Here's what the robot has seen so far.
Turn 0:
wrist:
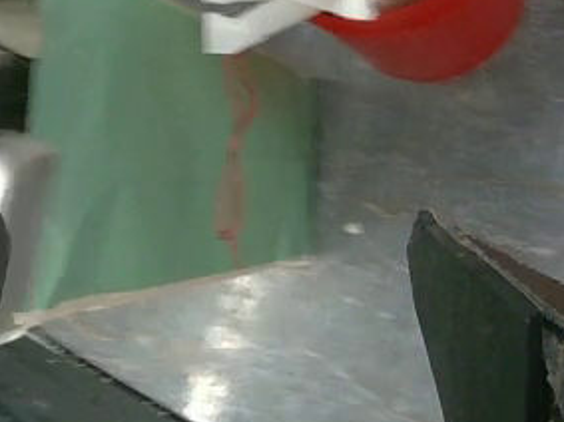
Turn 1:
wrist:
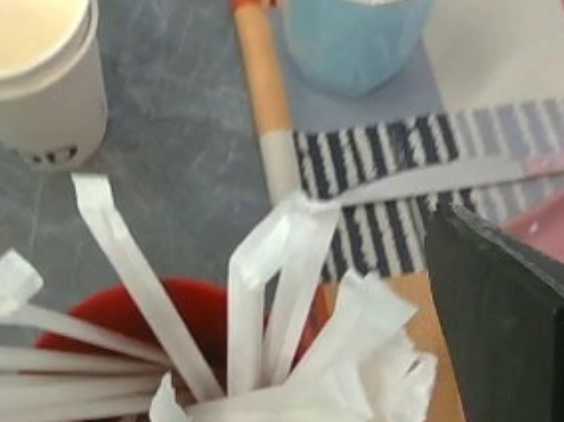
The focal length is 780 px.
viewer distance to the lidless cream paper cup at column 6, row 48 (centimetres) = 41.1
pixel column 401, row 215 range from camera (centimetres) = 44.4
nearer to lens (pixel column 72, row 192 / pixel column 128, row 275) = pixel column 128, row 275
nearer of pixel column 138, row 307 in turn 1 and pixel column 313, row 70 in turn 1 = pixel column 138, row 307 in turn 1
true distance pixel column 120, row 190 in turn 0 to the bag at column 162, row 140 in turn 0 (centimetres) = 3.4
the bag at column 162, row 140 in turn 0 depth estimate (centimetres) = 28.2
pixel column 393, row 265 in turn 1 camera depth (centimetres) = 43.3
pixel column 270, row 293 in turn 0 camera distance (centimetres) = 47.6
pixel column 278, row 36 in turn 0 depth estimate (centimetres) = 47.1
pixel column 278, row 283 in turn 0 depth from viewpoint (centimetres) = 47.4
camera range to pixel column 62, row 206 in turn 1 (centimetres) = 44.4
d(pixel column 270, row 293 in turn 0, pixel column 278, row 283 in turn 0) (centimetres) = 0.8
